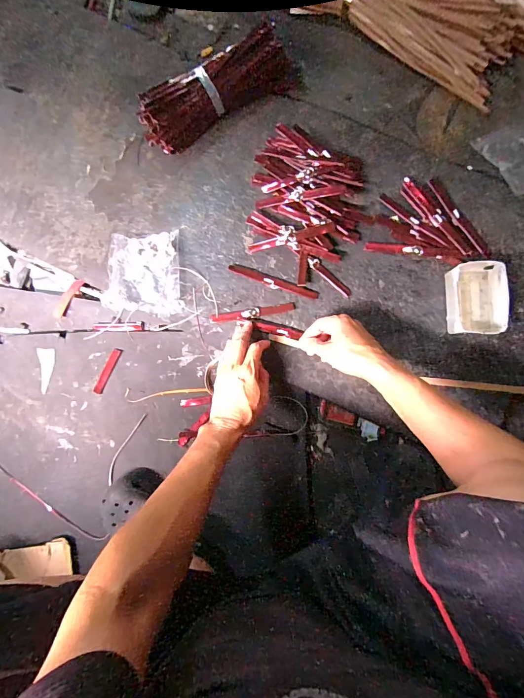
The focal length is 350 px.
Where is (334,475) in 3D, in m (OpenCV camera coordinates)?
(0.120, 0.209, 0.583)

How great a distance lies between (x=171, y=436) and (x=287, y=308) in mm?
293

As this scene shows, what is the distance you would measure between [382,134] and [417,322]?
1.033ft

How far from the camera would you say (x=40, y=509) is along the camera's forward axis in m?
0.599

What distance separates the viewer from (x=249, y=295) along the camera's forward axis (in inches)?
23.01

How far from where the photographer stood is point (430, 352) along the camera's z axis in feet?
1.802

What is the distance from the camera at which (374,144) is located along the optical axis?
0.574m

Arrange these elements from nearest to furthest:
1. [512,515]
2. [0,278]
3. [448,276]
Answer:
[512,515] → [448,276] → [0,278]

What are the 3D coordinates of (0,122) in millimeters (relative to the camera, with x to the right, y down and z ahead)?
(-520, -452, 701)

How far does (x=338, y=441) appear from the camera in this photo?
0.585 m

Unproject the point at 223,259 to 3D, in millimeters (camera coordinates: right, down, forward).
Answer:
(-64, -150, 592)

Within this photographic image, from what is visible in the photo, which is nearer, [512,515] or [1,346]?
[512,515]

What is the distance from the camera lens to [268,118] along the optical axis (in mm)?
585

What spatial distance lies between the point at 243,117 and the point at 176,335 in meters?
0.381

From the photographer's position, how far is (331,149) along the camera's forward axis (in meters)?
0.568

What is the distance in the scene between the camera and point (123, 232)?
0.618 m

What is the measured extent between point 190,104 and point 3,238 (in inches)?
16.51

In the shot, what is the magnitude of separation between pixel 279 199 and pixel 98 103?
0.384m

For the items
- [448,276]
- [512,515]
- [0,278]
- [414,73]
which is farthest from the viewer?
[0,278]

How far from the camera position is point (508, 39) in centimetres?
55.6

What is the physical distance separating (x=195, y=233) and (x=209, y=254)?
0.043 m

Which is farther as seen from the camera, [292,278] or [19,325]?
[19,325]

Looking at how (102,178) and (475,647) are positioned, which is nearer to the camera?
(475,647)
